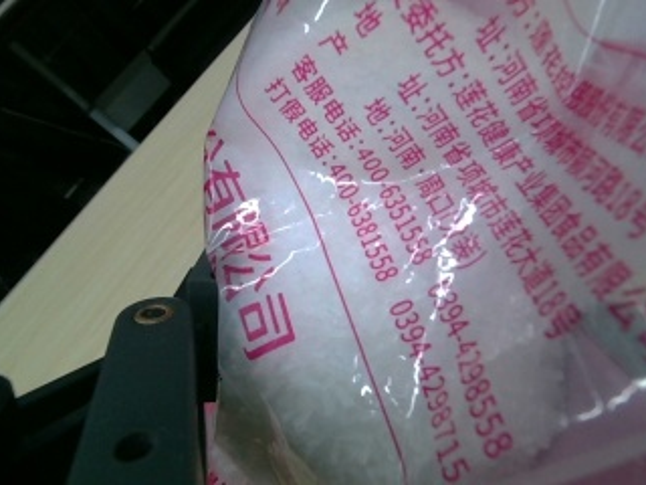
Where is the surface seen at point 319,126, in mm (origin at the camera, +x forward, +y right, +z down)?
(91, -1, -24)

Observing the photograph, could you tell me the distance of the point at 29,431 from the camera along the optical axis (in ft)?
0.210

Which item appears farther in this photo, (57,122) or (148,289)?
(57,122)

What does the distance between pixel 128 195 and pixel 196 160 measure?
0.290 feet

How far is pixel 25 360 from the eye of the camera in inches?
14.00

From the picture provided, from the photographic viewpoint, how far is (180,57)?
1.118m

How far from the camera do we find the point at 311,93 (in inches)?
3.59

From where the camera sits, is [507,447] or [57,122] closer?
[507,447]

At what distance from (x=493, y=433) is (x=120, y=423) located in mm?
53

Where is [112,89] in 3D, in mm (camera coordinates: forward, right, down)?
(1492, -718, -519)

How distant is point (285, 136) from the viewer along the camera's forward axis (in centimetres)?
9.3

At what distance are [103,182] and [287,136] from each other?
205.2cm

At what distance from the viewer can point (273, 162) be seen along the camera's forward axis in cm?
9.3

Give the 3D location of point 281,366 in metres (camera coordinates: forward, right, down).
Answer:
(0.079, -0.007, 0.022)

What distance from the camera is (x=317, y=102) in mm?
91

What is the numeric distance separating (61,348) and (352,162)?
33.6 centimetres

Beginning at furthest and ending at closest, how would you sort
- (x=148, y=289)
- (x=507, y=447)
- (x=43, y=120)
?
(x=43, y=120), (x=148, y=289), (x=507, y=447)

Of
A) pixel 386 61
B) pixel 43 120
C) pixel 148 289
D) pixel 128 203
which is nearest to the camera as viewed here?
pixel 386 61

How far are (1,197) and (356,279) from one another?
1.653 m

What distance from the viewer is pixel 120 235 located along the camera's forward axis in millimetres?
382

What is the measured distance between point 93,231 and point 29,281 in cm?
9.0

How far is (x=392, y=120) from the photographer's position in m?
0.089
